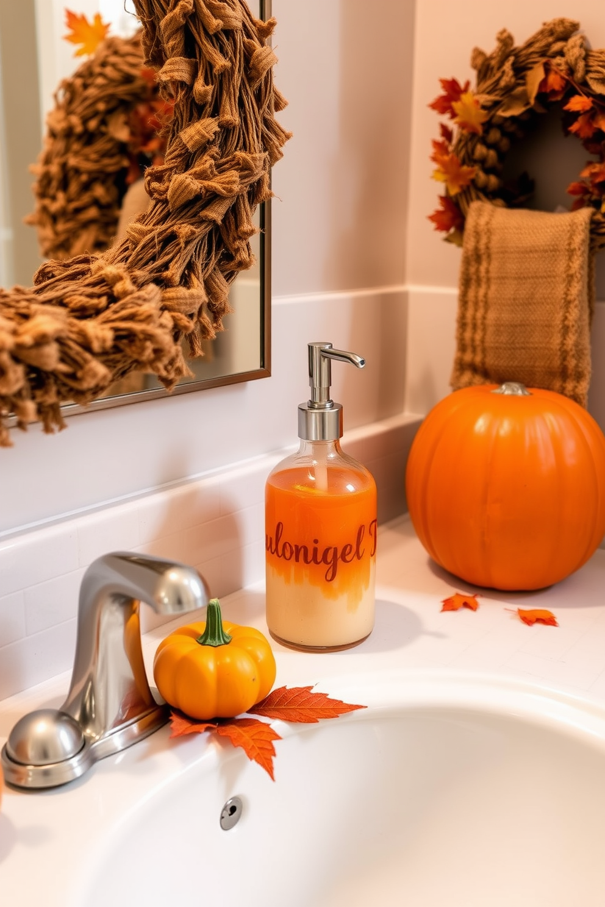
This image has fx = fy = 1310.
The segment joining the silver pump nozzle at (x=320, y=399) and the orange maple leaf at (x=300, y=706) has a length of 18.6 cm.
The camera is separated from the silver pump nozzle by 80.2 cm.
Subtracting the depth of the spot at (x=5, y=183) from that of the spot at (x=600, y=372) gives 19.7 cm.
